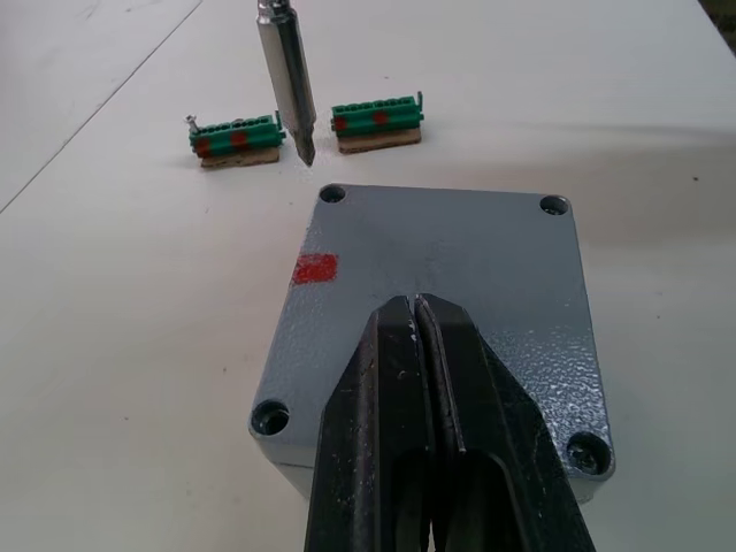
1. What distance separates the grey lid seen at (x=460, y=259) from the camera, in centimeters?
11.3 centimetres
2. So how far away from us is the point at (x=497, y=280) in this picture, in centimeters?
10.8 centimetres
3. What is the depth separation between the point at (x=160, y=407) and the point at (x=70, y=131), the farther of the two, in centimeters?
12.2 centimetres
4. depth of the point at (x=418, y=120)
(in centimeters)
23.6 centimetres
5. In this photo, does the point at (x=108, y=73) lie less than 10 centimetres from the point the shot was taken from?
Nope
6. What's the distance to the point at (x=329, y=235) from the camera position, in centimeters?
12.3 centimetres
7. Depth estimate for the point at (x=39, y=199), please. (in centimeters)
24.0 centimetres
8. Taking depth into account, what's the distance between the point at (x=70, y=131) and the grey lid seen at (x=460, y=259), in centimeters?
28.1 centimetres
